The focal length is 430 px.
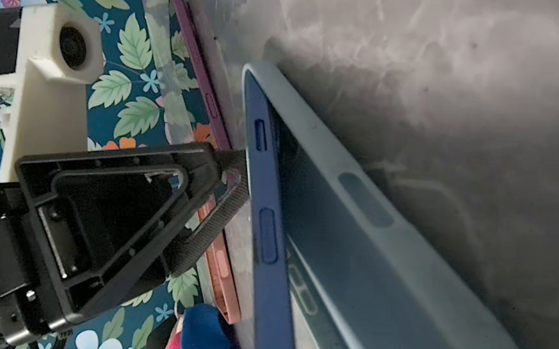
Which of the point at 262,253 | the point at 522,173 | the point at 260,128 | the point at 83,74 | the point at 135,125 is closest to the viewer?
the point at 522,173

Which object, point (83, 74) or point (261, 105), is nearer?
point (261, 105)

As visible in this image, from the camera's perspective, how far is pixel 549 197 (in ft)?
0.234

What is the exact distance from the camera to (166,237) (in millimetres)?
171

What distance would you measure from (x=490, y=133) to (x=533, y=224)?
0.017 meters

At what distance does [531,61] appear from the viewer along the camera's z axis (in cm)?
7.0

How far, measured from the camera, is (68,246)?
6.76 inches

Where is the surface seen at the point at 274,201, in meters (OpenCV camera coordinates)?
(-0.001, 0.007, 0.116)

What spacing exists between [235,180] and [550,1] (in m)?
0.165

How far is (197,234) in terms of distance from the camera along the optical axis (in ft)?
0.738

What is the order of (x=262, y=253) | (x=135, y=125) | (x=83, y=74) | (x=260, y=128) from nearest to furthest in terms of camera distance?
1. (x=262, y=253)
2. (x=260, y=128)
3. (x=83, y=74)
4. (x=135, y=125)

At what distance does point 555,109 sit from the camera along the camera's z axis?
0.068 m

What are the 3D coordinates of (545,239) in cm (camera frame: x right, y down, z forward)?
(4.5, 1.1, 7.3)

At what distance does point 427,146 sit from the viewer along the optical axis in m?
0.098

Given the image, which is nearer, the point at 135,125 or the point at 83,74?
the point at 83,74

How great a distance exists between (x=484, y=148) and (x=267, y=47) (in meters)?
0.118

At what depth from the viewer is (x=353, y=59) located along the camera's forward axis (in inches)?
4.75

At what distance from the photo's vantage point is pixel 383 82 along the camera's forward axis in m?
0.110

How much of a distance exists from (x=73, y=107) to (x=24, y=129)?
0.030 meters

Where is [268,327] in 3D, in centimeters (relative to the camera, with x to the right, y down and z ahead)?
(-0.2, 2.9, 8.5)

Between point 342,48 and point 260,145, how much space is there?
0.124ft
